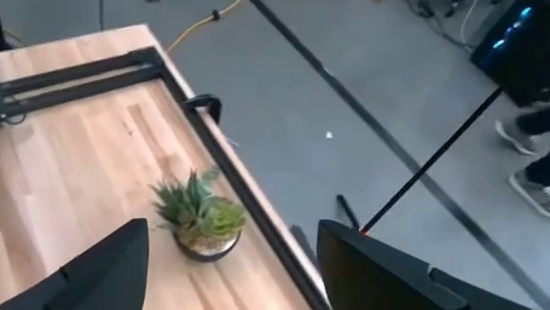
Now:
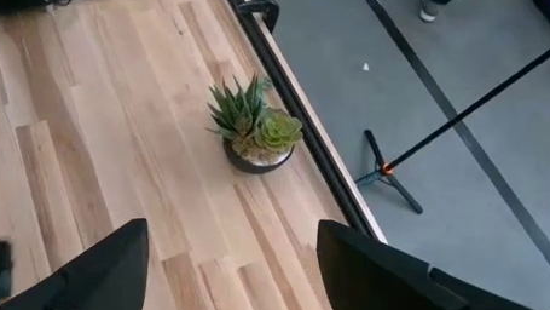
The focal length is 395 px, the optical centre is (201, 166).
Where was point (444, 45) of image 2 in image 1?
[397, 107]
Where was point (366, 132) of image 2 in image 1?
[339, 197]
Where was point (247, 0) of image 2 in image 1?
[190, 97]
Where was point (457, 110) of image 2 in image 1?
[420, 164]
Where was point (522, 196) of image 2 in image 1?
[500, 242]
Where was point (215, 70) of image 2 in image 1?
[164, 165]
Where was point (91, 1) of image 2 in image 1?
[45, 113]
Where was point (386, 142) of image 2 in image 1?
[358, 204]
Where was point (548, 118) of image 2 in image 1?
[506, 163]
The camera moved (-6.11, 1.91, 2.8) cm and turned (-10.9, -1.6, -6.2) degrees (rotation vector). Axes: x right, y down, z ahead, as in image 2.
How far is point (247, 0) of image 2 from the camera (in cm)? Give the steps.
Same point in image 1: (190, 97)
Lens distortion: small
With the camera's turn undone = (190, 97) rotated by (10.9, 1.6, 6.2) degrees = (213, 16)
Parallax in x = 213 - 247 = -34 px
Pixels from centre = 213 - 201 = 12 px
Depth = (focal length · move right - pixels from centre · move ahead) / parallax = (395 · (-6.11) - 12 · 2.8) / (-34) = (-2413.45 - 33.6) / (-34) = -2447.05 / (-34) = 72.0 cm
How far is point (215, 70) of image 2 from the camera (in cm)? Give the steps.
Same point in image 1: (164, 165)
Lens distortion: small
With the camera's turn undone = (164, 165) rotated by (10.9, 1.6, 6.2) degrees = (179, 86)
Parallax in x = 179 - 215 = -36 px
Pixels from centre = 179 - 201 = -22 px
Depth = (focal length · move right - pixels from centre · move ahead) / parallax = (395 · (-6.11) - (-22) · 2.8) / (-36) = (-2413.45 - (-61.6)) / (-36) = -2351.85 / (-36) = 65.3 cm
